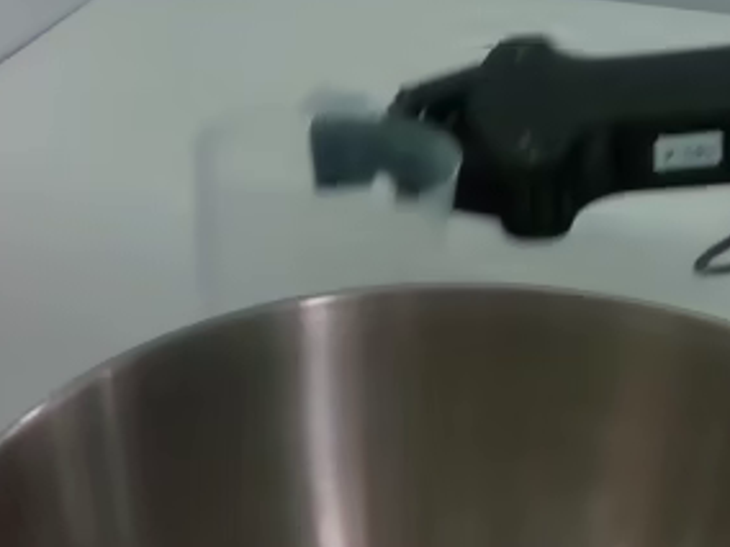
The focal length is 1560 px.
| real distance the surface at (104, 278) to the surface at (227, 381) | 8.1 inches |
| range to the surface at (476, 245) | 22.2 inches |
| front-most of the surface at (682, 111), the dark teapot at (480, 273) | no dark teapot visible |
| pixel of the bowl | (289, 432) |
